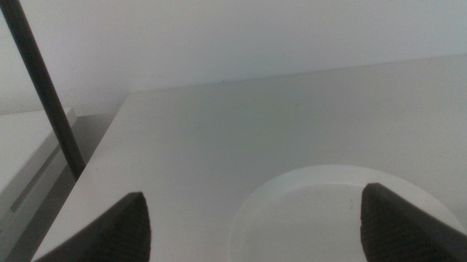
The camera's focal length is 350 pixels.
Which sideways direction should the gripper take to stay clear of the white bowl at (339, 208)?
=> left
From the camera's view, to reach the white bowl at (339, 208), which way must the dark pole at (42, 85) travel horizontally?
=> right
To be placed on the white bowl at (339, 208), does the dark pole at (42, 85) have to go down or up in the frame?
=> down
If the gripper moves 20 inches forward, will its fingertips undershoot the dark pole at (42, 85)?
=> No.
